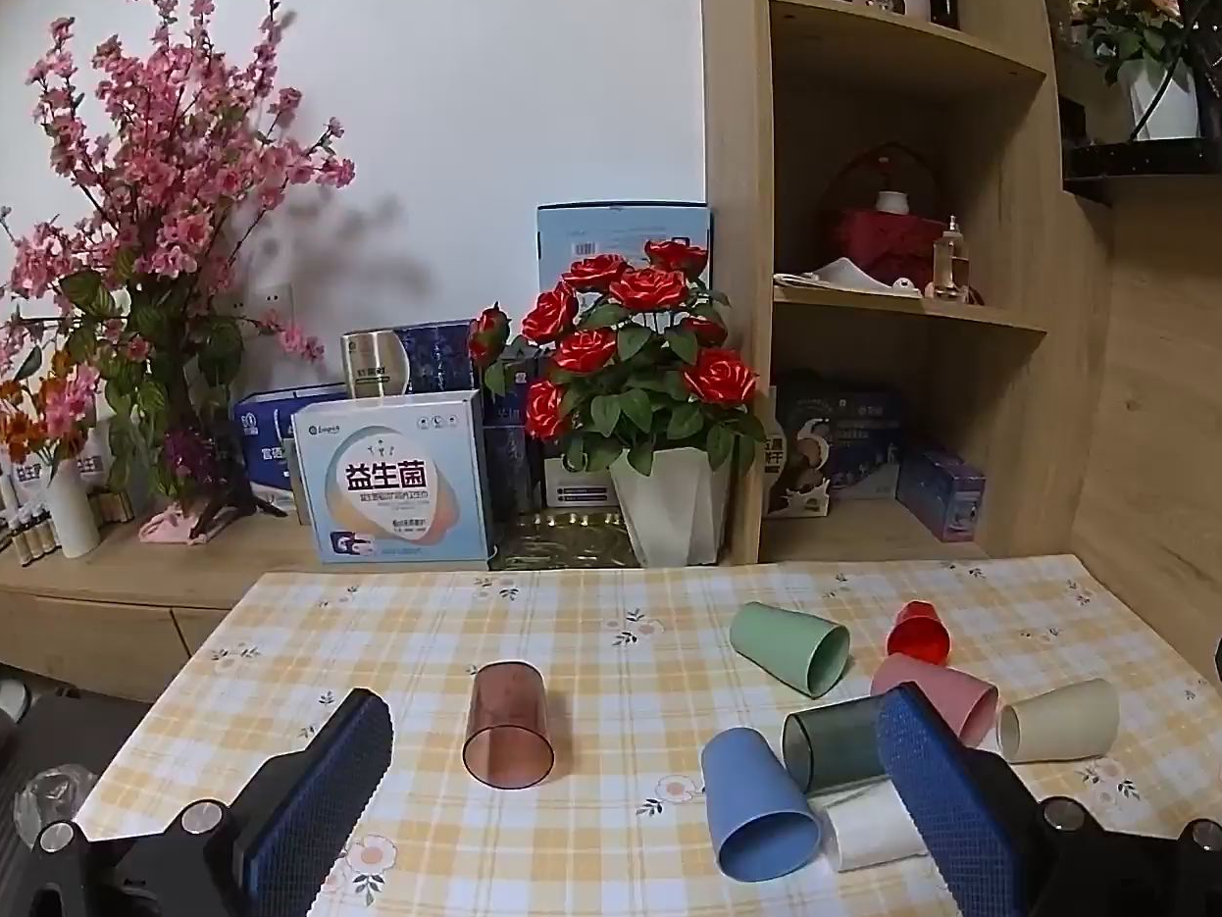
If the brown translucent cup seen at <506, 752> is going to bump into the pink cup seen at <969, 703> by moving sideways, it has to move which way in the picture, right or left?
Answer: right
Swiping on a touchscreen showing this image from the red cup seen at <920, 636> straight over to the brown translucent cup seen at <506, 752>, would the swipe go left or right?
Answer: left
